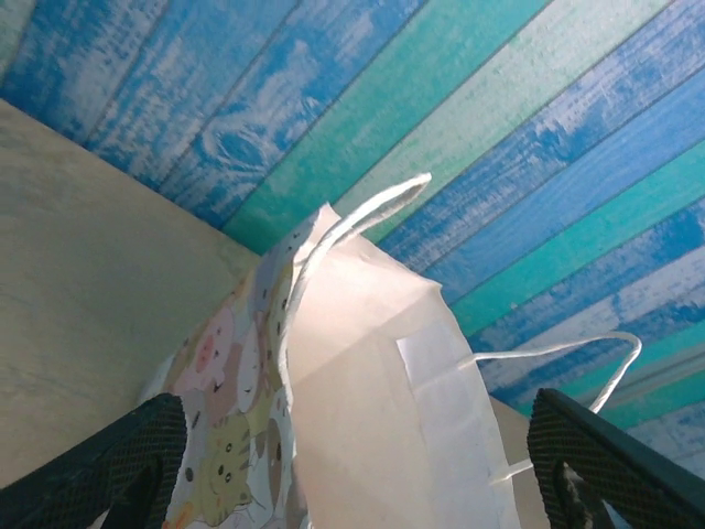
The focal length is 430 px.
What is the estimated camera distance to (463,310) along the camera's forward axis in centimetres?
75.0

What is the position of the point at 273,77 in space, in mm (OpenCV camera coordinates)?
(-91, -211, 483)

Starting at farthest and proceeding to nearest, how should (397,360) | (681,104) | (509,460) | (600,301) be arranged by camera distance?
(509,460)
(600,301)
(681,104)
(397,360)

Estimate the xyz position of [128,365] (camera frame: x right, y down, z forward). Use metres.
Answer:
(-0.210, 0.093, 0.396)

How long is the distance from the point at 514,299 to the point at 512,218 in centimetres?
17.4

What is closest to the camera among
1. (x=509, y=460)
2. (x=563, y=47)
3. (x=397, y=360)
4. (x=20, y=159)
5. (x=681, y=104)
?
(x=397, y=360)

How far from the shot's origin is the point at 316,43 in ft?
1.515

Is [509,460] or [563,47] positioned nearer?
[563,47]

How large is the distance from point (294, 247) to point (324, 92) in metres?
0.332

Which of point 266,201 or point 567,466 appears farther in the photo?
point 266,201

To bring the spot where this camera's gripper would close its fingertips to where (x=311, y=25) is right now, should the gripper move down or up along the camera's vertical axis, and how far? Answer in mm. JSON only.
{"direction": "up", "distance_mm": 285}

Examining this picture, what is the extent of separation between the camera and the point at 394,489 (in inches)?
11.32

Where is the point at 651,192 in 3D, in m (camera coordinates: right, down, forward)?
(0.421, -0.103, 0.603)

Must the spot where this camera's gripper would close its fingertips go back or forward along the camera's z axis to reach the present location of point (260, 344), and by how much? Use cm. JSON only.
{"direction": "forward", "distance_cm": 12.4}

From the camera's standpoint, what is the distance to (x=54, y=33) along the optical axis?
439 mm

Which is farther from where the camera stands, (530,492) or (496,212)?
(530,492)

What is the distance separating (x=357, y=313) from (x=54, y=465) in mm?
278

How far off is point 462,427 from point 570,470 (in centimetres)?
20.3

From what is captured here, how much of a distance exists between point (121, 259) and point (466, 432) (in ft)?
1.261

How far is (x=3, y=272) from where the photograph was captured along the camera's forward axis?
364 mm

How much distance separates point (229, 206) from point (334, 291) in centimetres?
32.5

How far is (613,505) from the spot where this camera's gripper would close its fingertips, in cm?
4.9

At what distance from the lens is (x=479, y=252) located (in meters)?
0.667

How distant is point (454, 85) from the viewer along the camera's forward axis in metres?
0.499

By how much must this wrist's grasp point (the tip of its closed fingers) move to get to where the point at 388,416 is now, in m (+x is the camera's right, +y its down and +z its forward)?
(0.024, 0.078, 0.219)

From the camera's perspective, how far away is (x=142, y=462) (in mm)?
78

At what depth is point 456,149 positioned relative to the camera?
0.551 meters
